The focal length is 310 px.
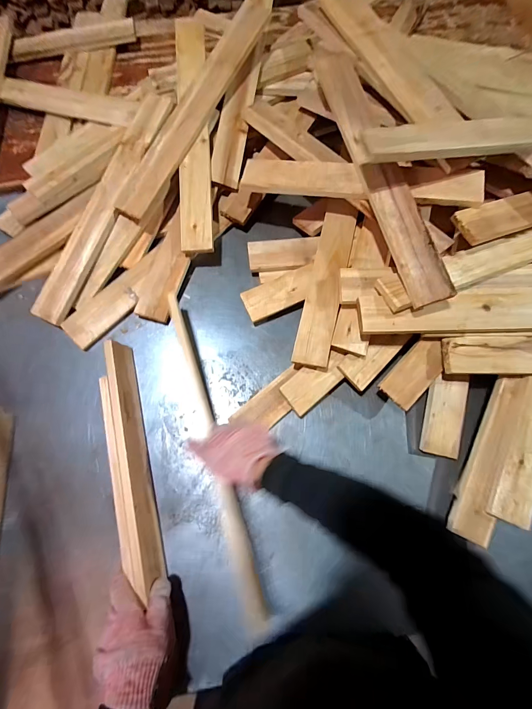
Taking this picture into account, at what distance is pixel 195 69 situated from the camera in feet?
2.058

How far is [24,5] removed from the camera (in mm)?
1390

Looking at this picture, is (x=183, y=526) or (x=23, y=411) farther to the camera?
(x=23, y=411)

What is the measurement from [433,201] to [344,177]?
0.152m

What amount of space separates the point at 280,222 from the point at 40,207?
50.2cm

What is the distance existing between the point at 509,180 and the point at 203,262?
0.595 m

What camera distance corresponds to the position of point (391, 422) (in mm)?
556

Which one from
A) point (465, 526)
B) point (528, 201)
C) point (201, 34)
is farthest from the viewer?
point (201, 34)

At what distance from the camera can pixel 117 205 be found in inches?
23.04

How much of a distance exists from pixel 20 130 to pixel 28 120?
3.3cm

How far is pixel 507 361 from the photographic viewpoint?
1.626 feet

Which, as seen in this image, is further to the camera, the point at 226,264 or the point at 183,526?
the point at 226,264

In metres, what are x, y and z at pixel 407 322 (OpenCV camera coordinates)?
(0.219, -0.049, 0.486)

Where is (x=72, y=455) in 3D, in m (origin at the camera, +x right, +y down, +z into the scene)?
(-0.328, 0.171, 0.534)

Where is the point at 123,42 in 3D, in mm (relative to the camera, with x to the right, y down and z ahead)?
(-352, -769, 775)

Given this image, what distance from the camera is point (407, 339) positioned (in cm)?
55.5

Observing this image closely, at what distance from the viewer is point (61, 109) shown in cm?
65.4

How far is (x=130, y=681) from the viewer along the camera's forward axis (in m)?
0.348

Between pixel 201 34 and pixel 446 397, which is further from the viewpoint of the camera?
pixel 201 34

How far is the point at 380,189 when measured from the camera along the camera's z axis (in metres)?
0.512

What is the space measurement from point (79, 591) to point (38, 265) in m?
0.583

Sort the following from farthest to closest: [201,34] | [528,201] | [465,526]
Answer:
[201,34] → [528,201] → [465,526]

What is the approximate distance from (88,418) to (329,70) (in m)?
0.749
